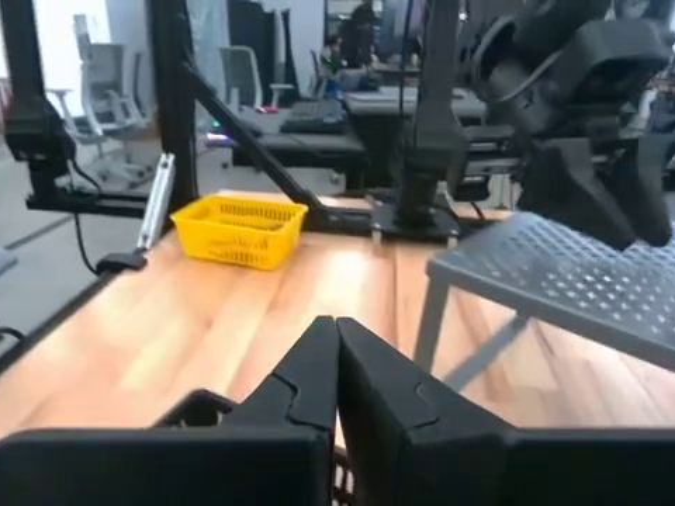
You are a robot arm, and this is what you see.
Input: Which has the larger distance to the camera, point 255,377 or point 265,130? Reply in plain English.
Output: Point 265,130 is further away.
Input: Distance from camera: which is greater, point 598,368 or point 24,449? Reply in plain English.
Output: It would be point 598,368.
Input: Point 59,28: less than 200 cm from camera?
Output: No
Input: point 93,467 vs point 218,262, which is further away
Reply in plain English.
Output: My answer is point 218,262.
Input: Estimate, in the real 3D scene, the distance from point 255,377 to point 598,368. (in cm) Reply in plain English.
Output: About 31.0 cm.
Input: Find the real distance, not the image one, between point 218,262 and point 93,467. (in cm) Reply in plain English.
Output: Roughly 56.9 cm in a straight line.
